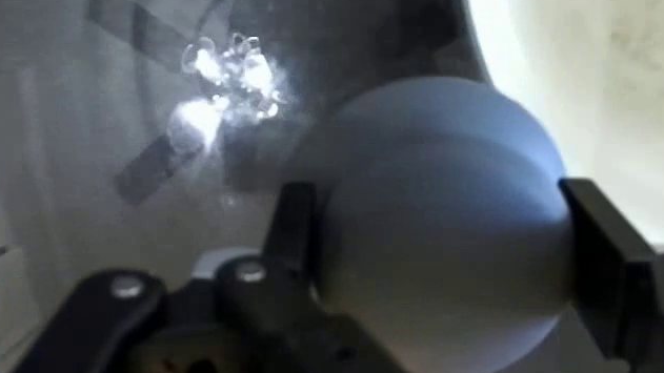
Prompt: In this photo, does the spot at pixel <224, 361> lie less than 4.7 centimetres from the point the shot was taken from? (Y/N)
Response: N

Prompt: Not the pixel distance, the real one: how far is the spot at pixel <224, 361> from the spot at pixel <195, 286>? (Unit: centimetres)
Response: 1.7

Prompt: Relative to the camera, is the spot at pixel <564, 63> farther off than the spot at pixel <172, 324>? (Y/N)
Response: Y

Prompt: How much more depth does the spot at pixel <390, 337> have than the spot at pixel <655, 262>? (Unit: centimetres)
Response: 2.3

